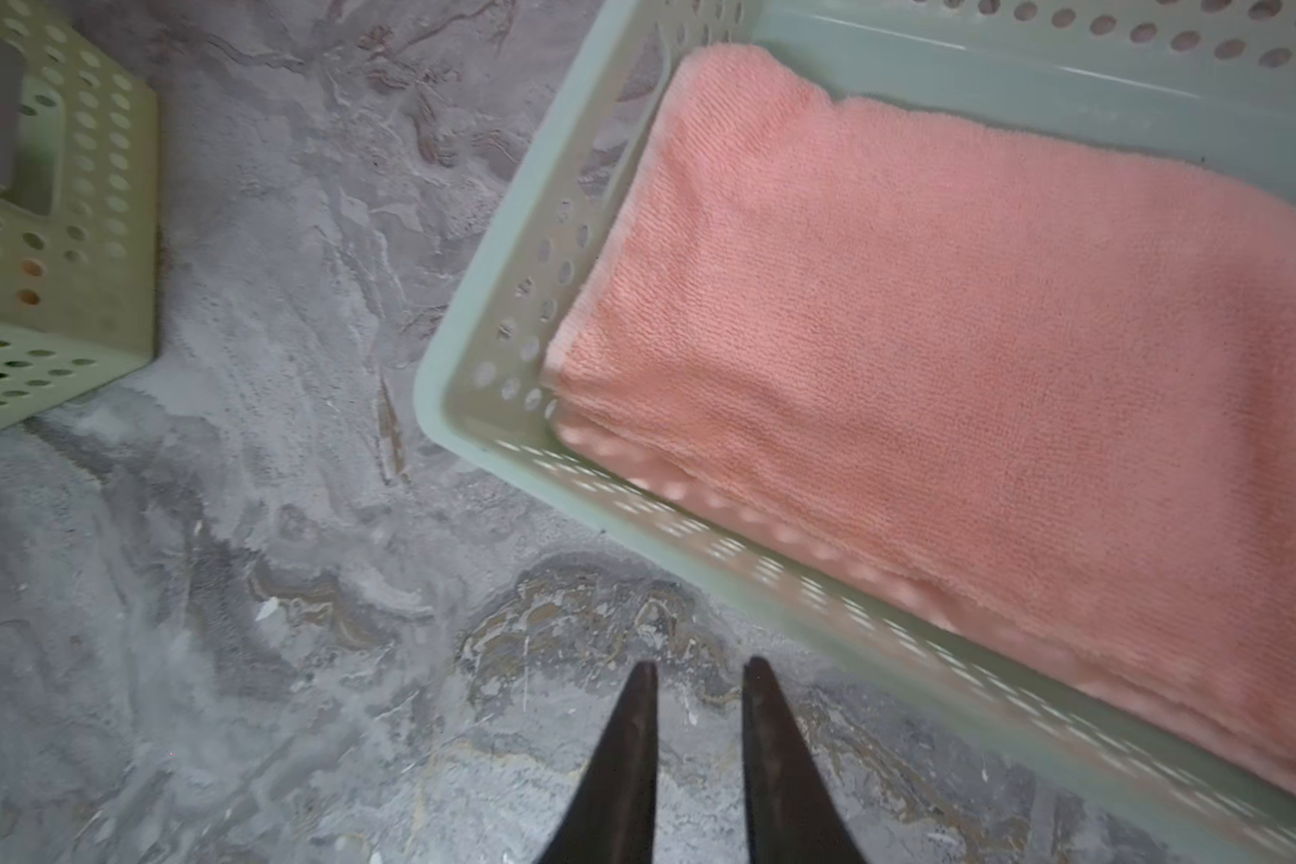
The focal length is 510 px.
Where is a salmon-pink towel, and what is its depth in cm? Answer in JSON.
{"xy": [1033, 376], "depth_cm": 18.5}
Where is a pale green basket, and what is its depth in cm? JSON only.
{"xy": [1278, 64], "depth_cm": 19.5}
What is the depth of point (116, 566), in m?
0.27
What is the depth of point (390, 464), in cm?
24.9
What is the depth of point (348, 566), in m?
0.24
